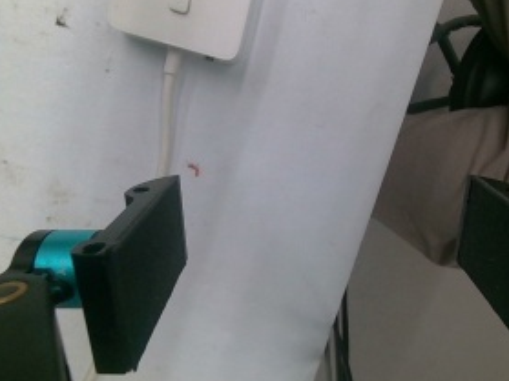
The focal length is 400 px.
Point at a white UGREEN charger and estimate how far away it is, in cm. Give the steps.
Position in the image: (183, 11)
Opposite edges: (110, 19), (245, 19)
Apparent size = 245 - 110 = 135 px
Physical size ≈ 8.5 cm
Depth = focal length * physical size / apparent size = 400 * 8.5 / 135 = 25.2 cm
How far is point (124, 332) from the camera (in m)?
0.08
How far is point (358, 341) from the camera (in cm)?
115.3
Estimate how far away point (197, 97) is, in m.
0.29
